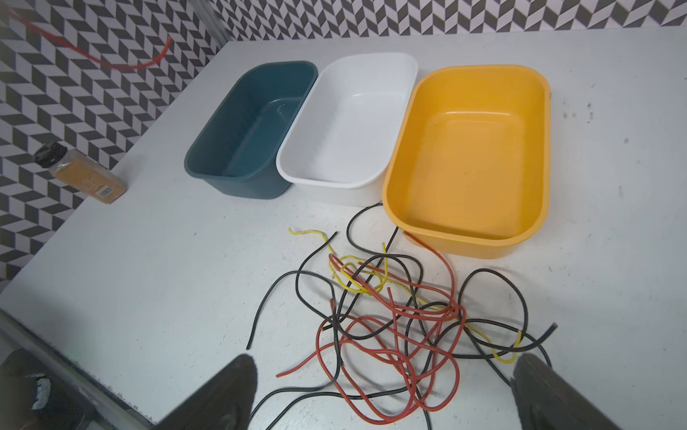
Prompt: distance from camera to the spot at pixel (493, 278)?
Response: 25.5cm

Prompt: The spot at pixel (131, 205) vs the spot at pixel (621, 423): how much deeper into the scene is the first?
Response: 42.7cm

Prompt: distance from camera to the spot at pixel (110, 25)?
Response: 63.4cm

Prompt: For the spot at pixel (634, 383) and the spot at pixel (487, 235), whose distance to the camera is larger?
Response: the spot at pixel (487, 235)

